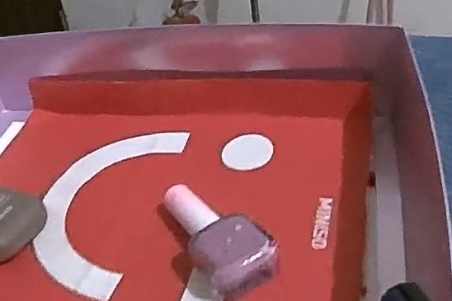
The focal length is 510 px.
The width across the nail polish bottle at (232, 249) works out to 3.3 centimetres.
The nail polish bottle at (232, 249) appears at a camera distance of 22.9 centimetres.
